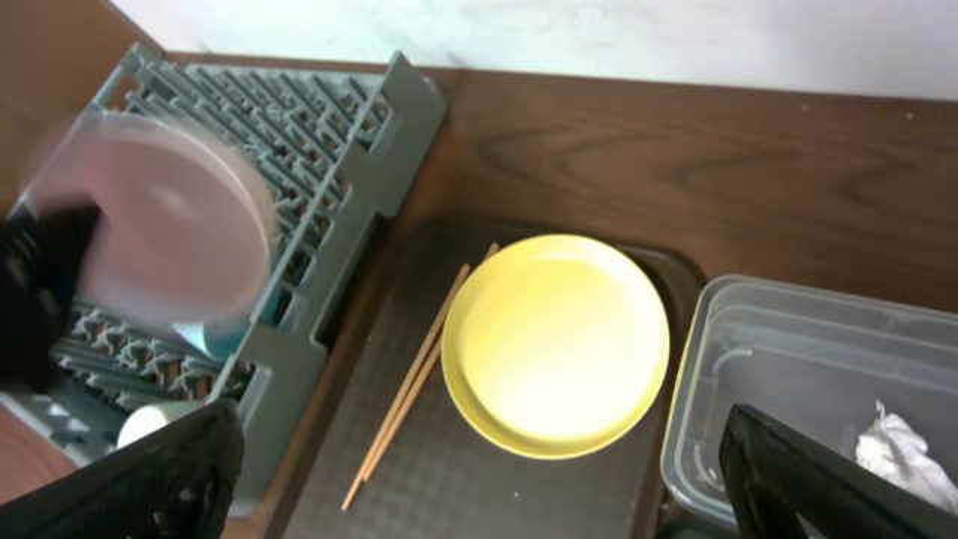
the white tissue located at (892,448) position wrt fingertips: right: 0.255 metres, then down: 0.152 metres, then forward: 0.152 metres
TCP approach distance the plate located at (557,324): 0.287 metres
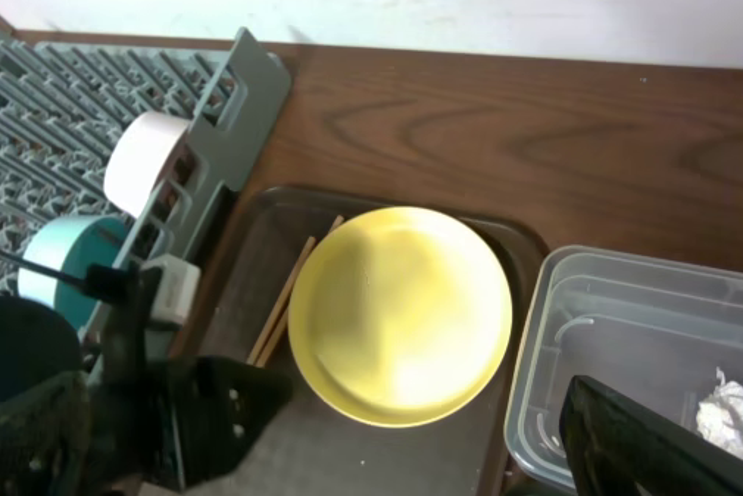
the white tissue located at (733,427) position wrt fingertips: right: 0.254 metres, then down: 0.155 metres, then forward: 0.148 metres
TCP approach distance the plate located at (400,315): 0.274 metres
